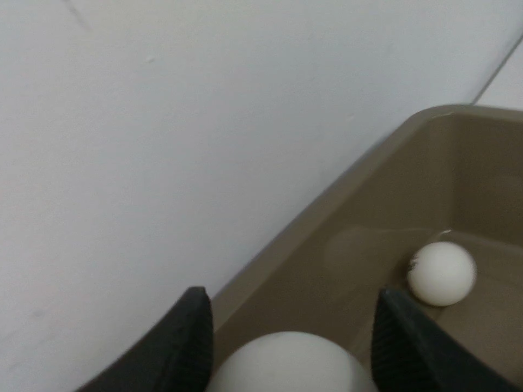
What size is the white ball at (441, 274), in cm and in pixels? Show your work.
True size ≈ 3.8 cm
Endpoints: (436, 305), (447, 242)
Size in pixels = √((447 − 436)² + (305 − 242)²) = 64 px
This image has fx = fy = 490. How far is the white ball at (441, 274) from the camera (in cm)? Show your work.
Depth = focal length × true size / size in pixels = 490 × 3.8 / 64 = 29.1 cm
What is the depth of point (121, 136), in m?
0.172
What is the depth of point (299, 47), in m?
0.258
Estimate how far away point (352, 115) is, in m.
0.331
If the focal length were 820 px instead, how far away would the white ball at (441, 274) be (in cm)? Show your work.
Depth = focal length × true size / size in pixels = 820 × 3.8 / 64 = 48.7 cm
